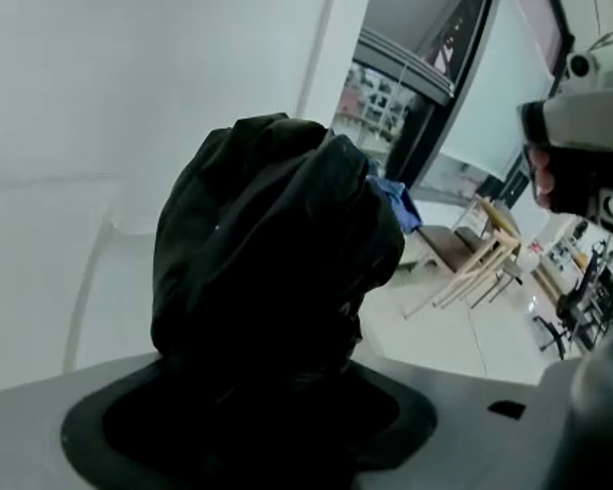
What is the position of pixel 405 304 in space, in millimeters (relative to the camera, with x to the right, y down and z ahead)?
(612, 354, 1320)

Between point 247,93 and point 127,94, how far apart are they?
0.905 ft

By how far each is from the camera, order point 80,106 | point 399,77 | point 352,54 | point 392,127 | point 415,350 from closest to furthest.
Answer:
point 80,106
point 352,54
point 399,77
point 415,350
point 392,127

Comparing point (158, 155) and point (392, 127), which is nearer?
point (158, 155)

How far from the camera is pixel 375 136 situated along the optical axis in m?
1.270

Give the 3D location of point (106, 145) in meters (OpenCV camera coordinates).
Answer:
(-0.463, -0.250, 0.354)

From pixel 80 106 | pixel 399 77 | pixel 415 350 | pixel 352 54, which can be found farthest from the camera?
pixel 415 350

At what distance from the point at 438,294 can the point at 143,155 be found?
1339 millimetres

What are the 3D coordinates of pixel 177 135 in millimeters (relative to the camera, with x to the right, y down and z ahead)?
(-299, -272, 430)

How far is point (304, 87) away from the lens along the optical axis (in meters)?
0.486

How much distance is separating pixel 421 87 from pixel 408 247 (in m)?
0.866

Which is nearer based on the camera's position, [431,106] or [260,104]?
[260,104]

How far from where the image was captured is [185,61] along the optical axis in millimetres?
328

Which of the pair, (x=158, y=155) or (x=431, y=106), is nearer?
(x=158, y=155)

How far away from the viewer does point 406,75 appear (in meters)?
0.846

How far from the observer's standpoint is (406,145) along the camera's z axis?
1327 millimetres

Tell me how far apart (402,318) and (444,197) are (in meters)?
1.201

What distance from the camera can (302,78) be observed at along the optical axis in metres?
0.469

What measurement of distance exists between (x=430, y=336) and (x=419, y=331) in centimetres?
7.8

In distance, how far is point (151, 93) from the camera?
337 millimetres

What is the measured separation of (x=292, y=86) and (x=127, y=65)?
380mm

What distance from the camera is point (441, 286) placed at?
3.489 feet

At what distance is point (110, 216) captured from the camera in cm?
47.9
